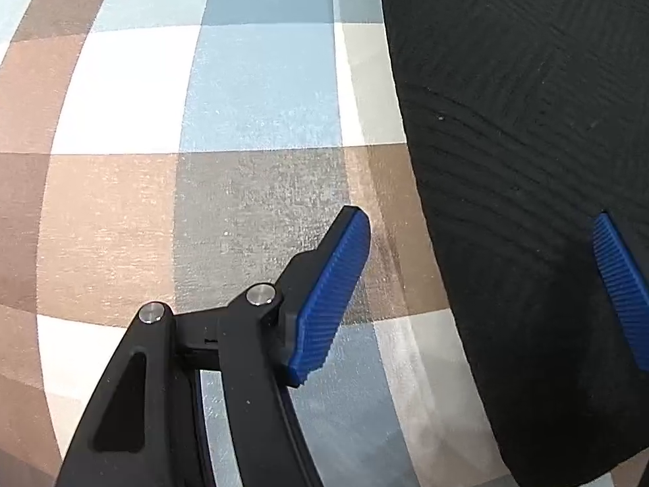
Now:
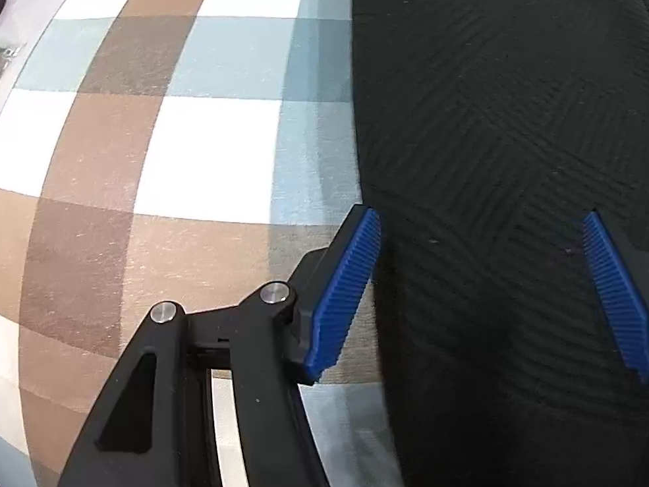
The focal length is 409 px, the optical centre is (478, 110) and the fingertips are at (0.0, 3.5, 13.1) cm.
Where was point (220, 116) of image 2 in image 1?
[137, 46]
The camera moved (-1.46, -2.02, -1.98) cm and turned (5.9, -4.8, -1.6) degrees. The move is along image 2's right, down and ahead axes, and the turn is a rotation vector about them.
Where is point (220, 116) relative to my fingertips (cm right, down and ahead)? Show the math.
In image 1: (137, 46)
Lens distortion: too large to triangulate
Estimated depth ~ 16.5 cm
Right of the camera ~ -12.2 cm
Down from the camera ~ 0.3 cm
Offset = (right, down, depth) - fingertips = (-12.2, 0.3, 16.5) - (0.0, 3.5, 13.1) = (-12.2, -3.2, 3.4) cm
Between the fingers? no
